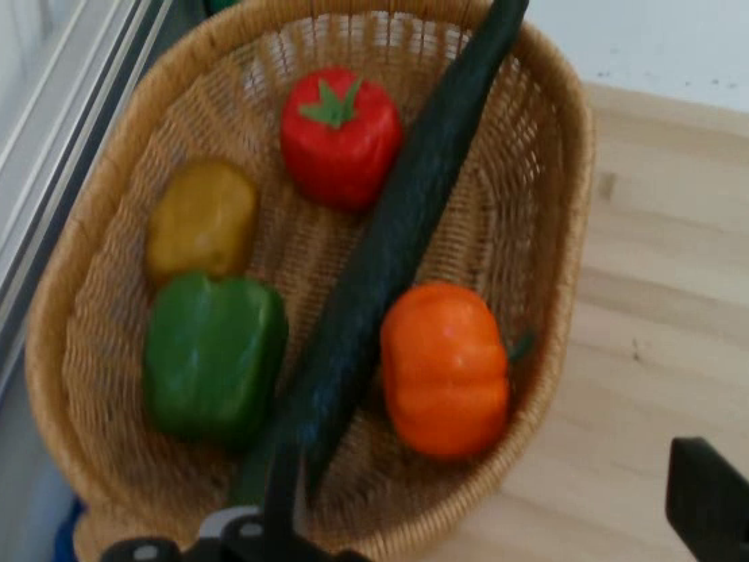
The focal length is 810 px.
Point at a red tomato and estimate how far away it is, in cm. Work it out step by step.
Pixel: (340, 134)
Opposite edges: (308, 198), (363, 80)
Size in the image = √((363 - 308)² + (198 - 80)²) = 130 px
Actual size ≈ 7.4 cm
Distance from the camera = focal length × actual size / size in the image = 810 × 7.4 / 130 = 46.1 cm
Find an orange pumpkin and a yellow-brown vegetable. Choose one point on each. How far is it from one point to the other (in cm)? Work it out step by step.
Orange pumpkin: at (443, 369), depth ≈ 36.4 cm
Yellow-brown vegetable: at (201, 219), depth ≈ 44.9 cm
Offset in the image plane ≈ 14.4 cm
Depth offset = 44.9 - 36.4 = 8.5 cm
Straight-line distance = √(offset in the image plane² + depth offset²) = √(14.4² + 8.5²) = 16.7 cm
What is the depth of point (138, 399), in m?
0.455
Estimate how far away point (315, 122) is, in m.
0.461
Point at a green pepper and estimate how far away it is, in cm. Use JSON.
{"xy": [215, 353], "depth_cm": 40.1}
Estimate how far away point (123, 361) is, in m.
0.460
